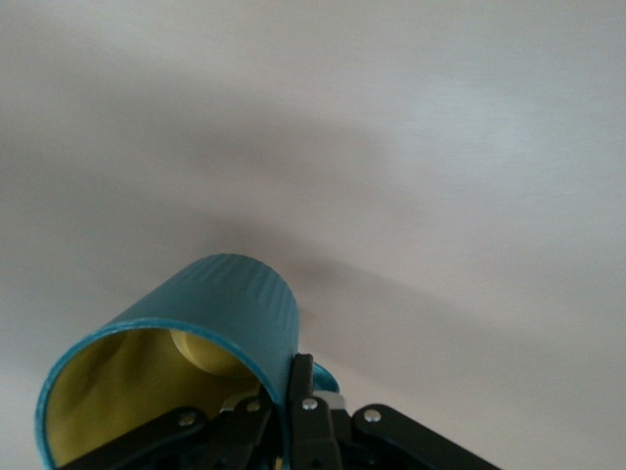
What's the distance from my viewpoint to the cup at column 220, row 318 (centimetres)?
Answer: 12.8 centimetres
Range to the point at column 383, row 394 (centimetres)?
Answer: 29.7 centimetres
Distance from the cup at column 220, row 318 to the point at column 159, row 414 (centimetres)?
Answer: 8.2 centimetres
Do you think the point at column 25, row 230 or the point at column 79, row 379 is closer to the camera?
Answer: The point at column 79, row 379
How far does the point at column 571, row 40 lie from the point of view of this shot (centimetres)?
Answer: 22.0 centimetres
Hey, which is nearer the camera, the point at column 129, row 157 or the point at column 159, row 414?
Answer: The point at column 159, row 414
